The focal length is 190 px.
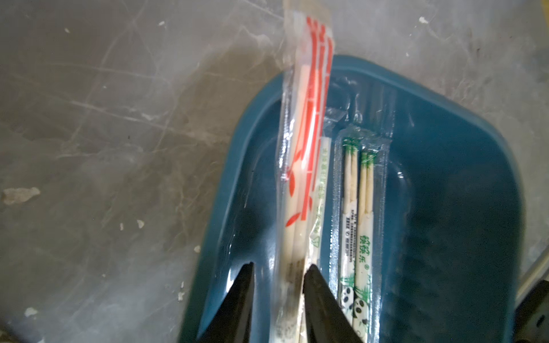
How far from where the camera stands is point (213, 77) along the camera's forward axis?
0.12 m

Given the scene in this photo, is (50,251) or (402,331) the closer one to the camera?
(50,251)

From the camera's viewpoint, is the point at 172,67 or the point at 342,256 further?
the point at 342,256

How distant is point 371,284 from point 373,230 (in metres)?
0.04

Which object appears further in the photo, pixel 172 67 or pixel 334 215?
pixel 334 215

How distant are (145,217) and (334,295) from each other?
0.14m

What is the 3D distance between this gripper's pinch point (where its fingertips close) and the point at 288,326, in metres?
0.02

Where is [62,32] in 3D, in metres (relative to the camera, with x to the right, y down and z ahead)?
(-0.114, -0.068, 0.103)

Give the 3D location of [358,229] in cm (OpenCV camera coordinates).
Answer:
(6.2, 4.3, 14.1)

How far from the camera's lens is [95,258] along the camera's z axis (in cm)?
10.7

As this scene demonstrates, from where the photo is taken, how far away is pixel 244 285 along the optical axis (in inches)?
3.09

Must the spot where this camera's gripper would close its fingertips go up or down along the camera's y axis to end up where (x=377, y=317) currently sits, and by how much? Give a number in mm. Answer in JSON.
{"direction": "down", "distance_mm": 60}

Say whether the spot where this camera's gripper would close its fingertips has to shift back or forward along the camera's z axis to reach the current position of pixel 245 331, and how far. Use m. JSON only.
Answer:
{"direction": "back", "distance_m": 0.022}

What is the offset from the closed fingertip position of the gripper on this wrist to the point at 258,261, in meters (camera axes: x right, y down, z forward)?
(-0.011, 0.009, 0.033)

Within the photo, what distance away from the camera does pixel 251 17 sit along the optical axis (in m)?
0.13

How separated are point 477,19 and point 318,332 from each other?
0.29 meters

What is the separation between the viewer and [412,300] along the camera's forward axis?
0.14 metres

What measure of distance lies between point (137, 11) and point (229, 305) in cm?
15.2

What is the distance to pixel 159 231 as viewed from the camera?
115 millimetres

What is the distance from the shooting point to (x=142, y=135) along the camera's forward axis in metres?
0.11

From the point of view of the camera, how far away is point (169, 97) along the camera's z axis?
0.381 feet

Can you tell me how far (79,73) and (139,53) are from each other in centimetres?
3.2

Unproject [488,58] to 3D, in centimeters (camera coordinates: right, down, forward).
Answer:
(21.5, -10.3, 19.2)

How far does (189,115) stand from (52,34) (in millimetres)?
76

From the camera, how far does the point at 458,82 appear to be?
7.13 inches
